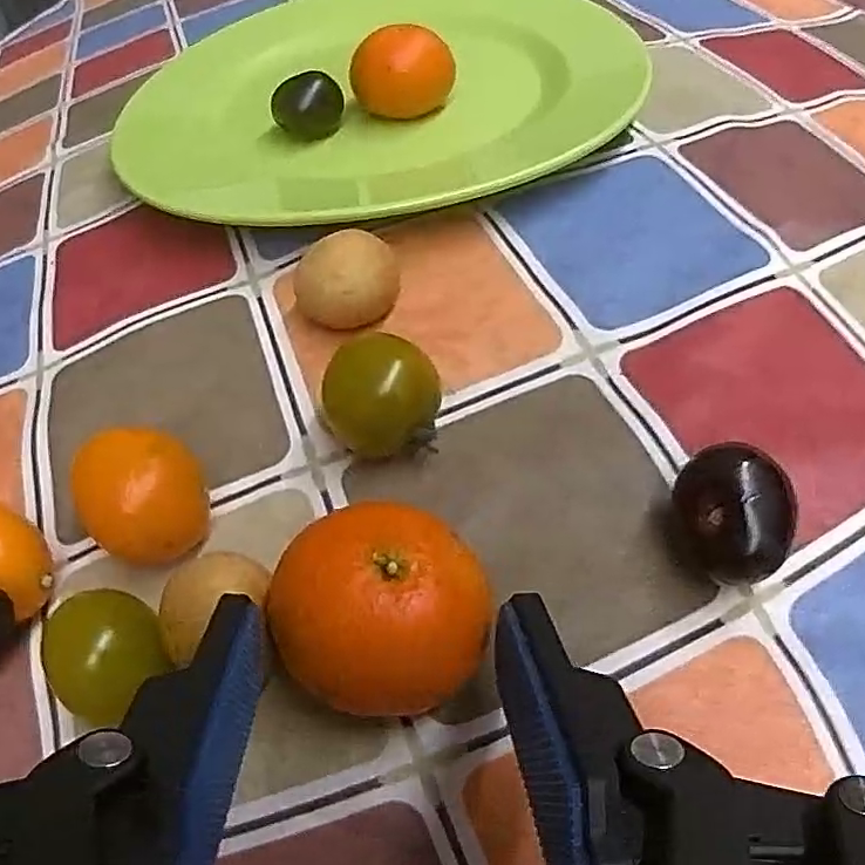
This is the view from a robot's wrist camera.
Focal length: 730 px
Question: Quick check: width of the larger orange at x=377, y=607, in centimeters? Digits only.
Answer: 4

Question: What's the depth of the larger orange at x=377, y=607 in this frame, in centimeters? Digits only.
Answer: 12

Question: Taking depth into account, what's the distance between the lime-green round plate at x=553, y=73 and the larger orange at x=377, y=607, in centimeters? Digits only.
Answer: 23

